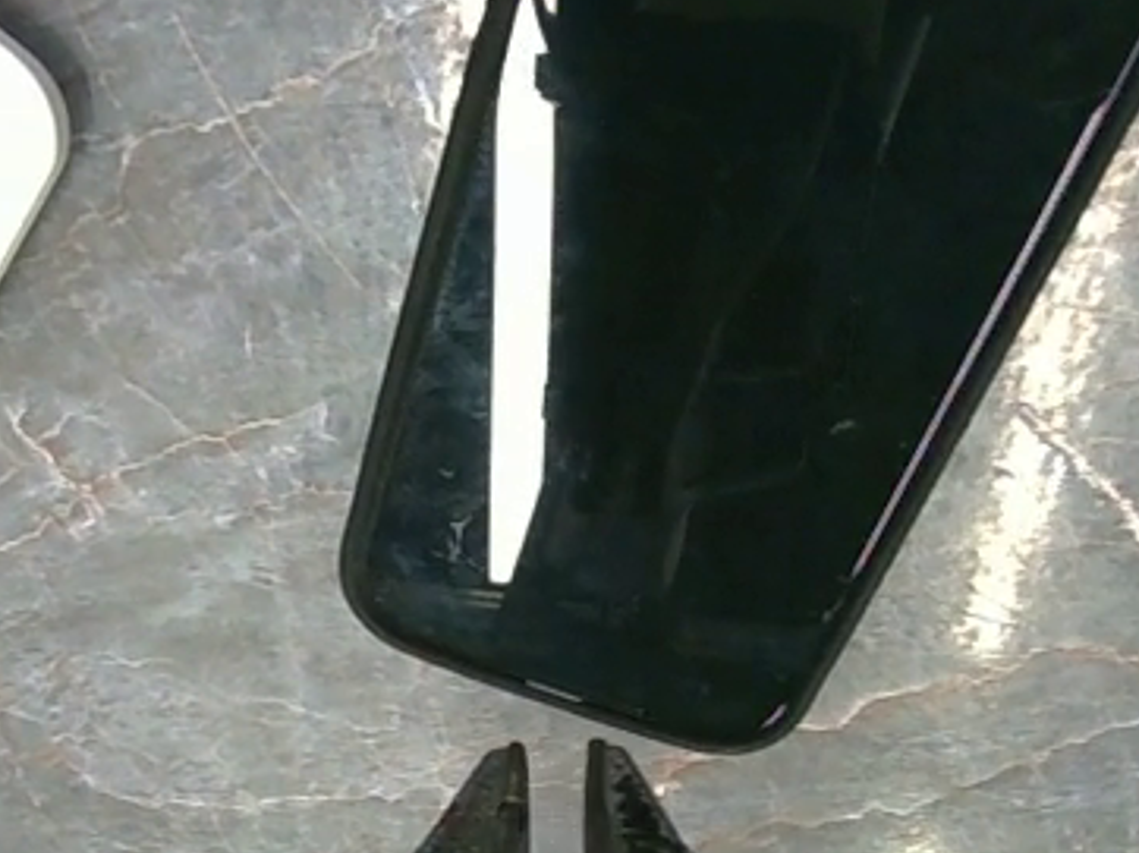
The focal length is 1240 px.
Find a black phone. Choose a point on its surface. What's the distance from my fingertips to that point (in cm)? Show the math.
Where the fingertips would meet: at (554, 763), depth ~ 14.9 cm
Black phone: at (756, 209), depth ~ 15.2 cm
Forward = object depth - fingertip depth = 15.2 - 14.9 = 0.3 cm
Right of the fingertips ~ 2.5 cm
Down from the fingertips ~ -6.8 cm
Distance = sqrt(forward**2 + right**2 + down**2) = sqrt(0.3**2 + 2.5**2 + (-6.8)**2) = 7.3 cm
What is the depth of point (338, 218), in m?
0.17
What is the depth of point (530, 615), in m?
0.19
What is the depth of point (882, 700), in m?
0.20
